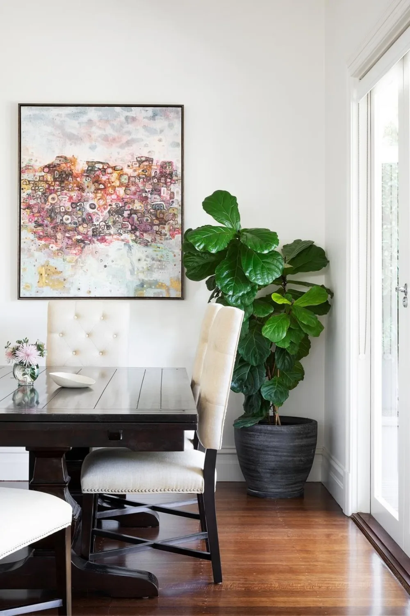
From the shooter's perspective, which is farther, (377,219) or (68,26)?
(68,26)

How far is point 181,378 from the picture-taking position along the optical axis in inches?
109

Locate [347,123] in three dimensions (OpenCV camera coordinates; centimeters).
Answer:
(79, -101, 319)

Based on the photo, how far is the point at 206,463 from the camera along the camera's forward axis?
7.23 ft

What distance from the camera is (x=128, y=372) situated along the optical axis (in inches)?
114

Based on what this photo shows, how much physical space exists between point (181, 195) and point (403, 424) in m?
1.99

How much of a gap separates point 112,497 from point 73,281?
1426mm

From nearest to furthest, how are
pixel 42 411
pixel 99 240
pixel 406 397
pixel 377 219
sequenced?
pixel 42 411 → pixel 406 397 → pixel 377 219 → pixel 99 240

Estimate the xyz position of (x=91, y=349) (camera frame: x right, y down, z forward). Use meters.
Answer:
(-0.63, 0.23, 3.20)

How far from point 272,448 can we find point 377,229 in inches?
52.6

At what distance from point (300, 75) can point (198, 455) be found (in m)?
2.62

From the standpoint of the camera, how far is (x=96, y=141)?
3701 mm

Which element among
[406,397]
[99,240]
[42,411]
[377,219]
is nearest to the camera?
[42,411]

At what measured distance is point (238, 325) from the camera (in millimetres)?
2207

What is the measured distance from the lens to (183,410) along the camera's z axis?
1.99 metres

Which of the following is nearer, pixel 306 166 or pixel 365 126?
pixel 365 126

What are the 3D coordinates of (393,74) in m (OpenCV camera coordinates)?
(0.88, -1.09, 2.70)

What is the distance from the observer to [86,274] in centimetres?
369

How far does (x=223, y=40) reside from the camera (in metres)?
3.73

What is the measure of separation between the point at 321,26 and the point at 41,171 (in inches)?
80.3

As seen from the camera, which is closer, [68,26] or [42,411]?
[42,411]

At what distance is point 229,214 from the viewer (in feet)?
11.0

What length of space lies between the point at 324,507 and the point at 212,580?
3.68 feet
